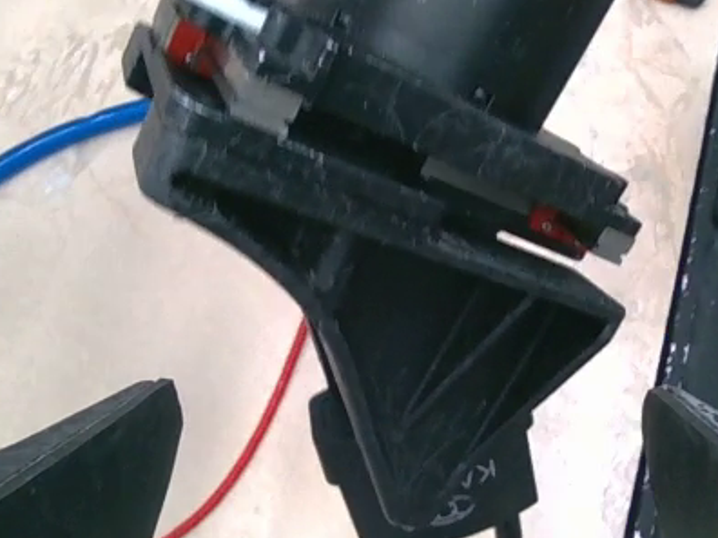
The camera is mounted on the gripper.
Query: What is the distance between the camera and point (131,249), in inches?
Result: 17.4 inches from the camera.
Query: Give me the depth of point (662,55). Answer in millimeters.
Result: It's 517 millimeters away.
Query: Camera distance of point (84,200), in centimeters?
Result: The depth is 45.1 centimeters.
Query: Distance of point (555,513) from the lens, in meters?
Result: Estimated at 0.398 meters.
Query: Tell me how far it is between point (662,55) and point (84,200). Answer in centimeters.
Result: They're about 38.2 centimeters apart.
